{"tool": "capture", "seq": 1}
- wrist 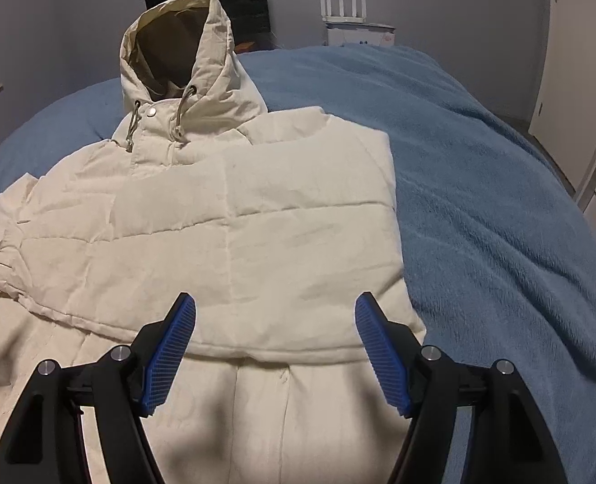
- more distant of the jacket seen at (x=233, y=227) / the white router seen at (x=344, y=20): white router
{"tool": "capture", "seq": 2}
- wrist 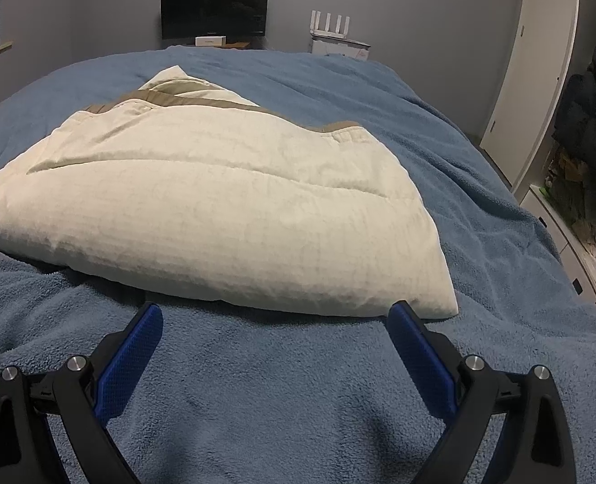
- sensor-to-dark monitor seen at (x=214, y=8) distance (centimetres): 123.0
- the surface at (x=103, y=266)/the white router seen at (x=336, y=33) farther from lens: white router seen at (x=336, y=33)
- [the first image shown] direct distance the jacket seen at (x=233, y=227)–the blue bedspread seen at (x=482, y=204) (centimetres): 24.0
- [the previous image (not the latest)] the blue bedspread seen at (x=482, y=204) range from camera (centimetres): 23.6
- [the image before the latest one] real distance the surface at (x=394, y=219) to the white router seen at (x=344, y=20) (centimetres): 155.3
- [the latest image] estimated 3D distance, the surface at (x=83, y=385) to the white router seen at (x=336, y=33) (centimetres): 202.3
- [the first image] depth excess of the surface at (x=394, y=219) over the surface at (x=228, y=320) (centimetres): 3.6
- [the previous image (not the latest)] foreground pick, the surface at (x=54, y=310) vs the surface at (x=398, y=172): surface at (x=54, y=310)
